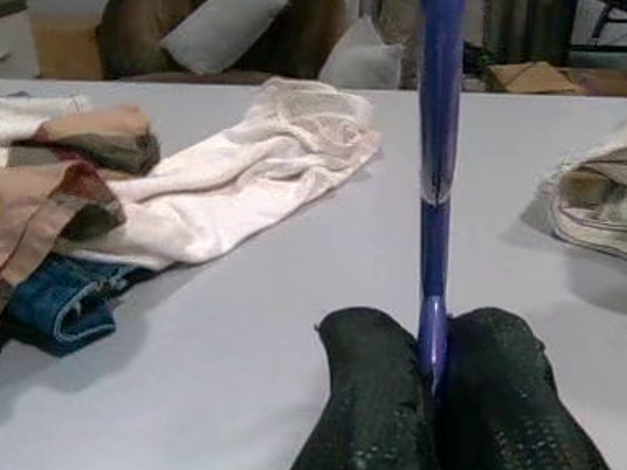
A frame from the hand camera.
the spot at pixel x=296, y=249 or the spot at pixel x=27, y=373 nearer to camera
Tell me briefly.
Looks like the spot at pixel x=27, y=373.
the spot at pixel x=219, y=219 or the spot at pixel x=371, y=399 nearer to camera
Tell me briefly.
Looks like the spot at pixel x=371, y=399.
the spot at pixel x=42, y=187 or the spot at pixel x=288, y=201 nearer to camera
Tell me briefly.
Looks like the spot at pixel x=42, y=187.
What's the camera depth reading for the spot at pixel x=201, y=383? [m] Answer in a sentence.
It's roughly 0.316 m from the lens.
